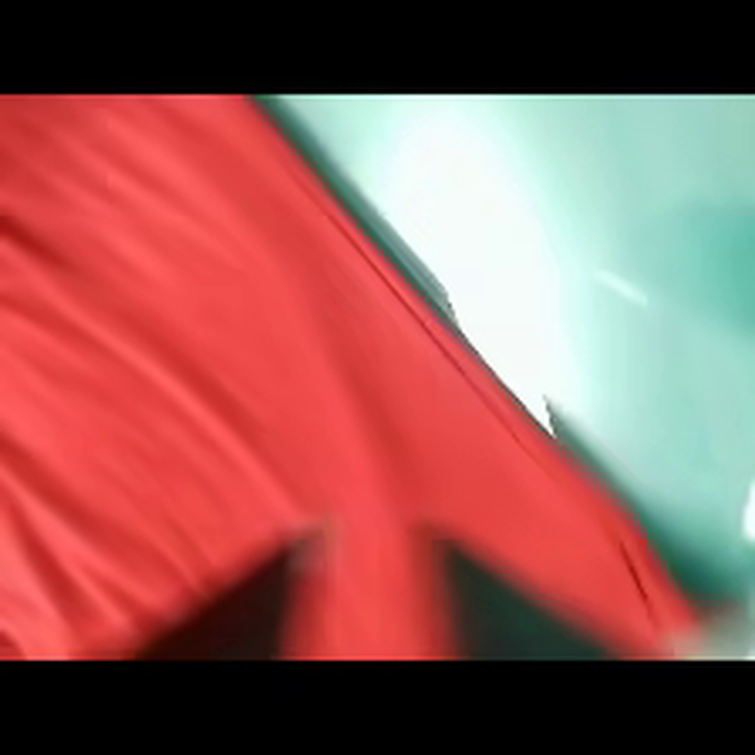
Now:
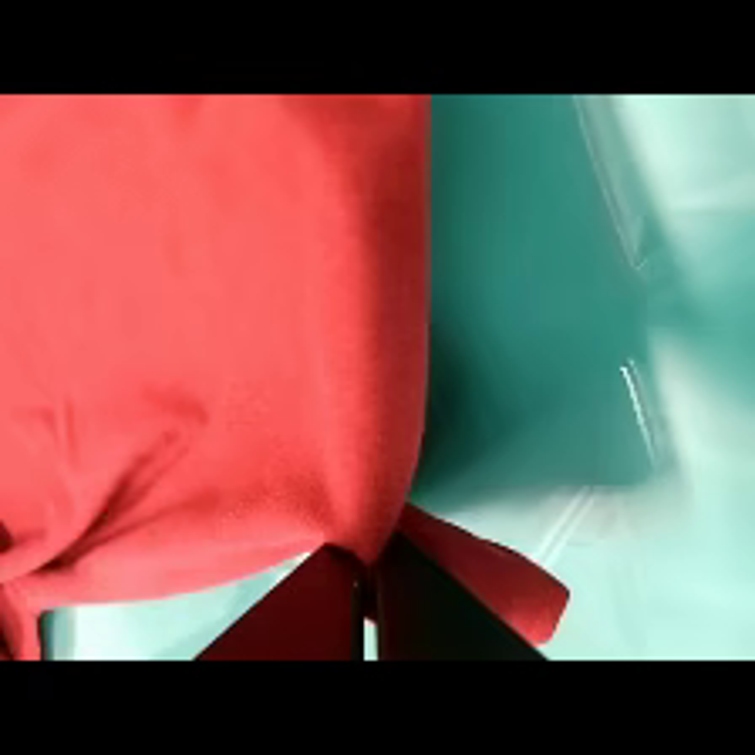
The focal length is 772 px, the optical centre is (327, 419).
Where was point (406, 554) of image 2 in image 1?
on the gripper
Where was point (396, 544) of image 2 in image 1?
on the gripper
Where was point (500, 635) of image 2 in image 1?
on the gripper
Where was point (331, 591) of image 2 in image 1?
on the gripper
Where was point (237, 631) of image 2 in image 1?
on the gripper
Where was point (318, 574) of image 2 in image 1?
on the gripper
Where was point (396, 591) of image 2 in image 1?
on the gripper
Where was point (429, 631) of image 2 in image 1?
on the gripper
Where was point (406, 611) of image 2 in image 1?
on the gripper
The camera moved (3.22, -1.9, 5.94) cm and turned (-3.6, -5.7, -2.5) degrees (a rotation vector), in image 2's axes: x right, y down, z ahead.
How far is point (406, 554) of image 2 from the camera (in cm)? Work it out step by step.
Same point in image 1: it moves with the camera, so can't triangulate
Depth ≈ 14.2 cm
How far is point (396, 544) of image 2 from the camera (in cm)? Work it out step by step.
Same point in image 1: it moves with the camera, so can't triangulate
Depth ≈ 14.8 cm
